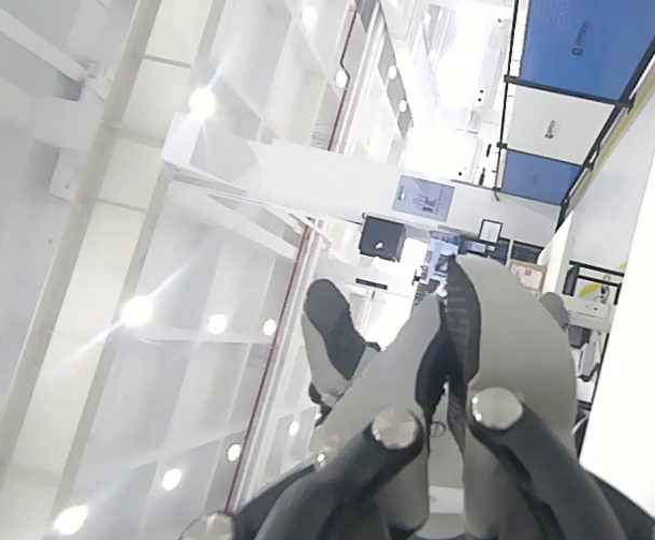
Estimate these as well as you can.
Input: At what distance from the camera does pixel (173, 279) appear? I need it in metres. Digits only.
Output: 5.474
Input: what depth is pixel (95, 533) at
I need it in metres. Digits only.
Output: 5.342
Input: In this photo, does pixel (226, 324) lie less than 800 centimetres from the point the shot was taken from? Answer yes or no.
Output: yes
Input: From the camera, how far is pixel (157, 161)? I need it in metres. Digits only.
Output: 4.770
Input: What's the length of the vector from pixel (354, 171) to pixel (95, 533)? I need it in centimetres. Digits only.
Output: 464.1
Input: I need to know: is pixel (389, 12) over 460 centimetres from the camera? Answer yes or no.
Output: yes
